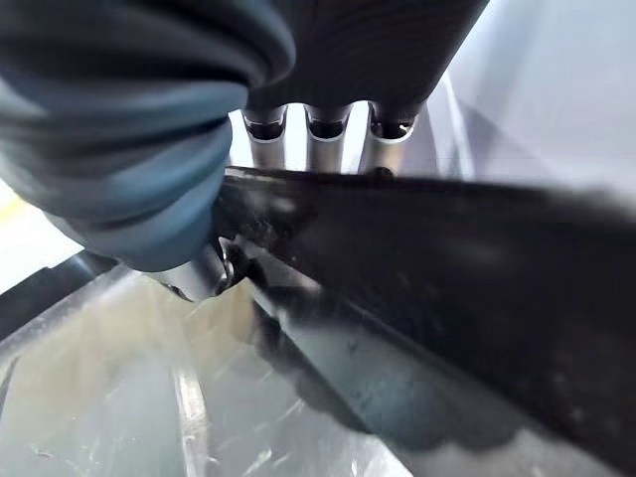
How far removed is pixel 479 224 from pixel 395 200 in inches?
0.67

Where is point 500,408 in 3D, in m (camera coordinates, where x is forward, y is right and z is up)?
(0.075, 0.047, -0.037)

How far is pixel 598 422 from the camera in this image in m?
0.061

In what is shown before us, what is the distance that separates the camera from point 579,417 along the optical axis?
0.063 meters

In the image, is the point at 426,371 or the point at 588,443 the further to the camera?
the point at 426,371

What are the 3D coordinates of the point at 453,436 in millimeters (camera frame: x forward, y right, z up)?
(87, 42, -51)

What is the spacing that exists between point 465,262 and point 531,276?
0.039 feet

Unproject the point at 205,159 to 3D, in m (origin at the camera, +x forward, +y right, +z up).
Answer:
(0.067, -0.021, 0.020)

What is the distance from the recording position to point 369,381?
10.1 centimetres

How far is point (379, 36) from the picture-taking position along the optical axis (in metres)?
0.064

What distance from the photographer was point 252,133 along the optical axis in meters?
0.114

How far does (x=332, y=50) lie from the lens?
0.067 metres

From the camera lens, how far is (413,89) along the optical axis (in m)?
0.081

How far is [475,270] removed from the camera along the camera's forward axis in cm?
6.7

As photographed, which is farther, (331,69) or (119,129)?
(331,69)

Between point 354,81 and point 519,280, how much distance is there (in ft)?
0.190

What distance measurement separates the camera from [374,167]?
0.404 ft

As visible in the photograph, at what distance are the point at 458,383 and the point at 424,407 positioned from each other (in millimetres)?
16

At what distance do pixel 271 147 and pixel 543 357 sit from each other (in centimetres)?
10.2

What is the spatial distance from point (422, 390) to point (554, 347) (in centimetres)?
3.9
